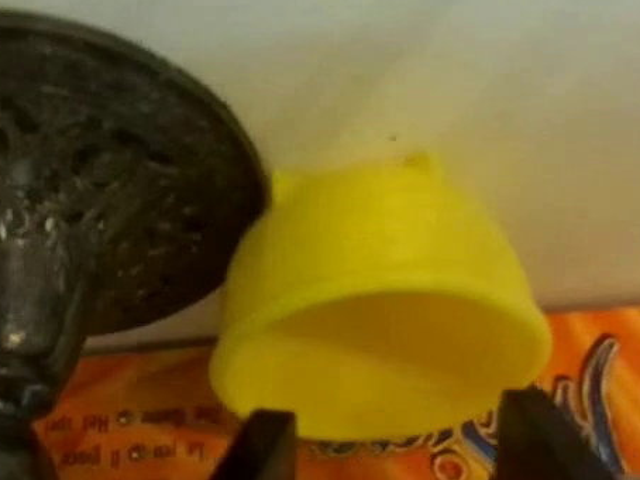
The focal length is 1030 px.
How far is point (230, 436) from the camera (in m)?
0.218
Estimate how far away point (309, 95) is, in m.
0.167
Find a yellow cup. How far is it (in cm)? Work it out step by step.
Pixel: (382, 329)
Endpoints: (223, 321), (526, 279)
Apparent size = √((526 − 223)² + (321 − 279)²) = 306 px
Real size ≈ 5.0 cm
Depth = focal length × real size / apparent size = 1030 × 5.0 / 306 = 16.8 cm
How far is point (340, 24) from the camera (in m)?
0.155
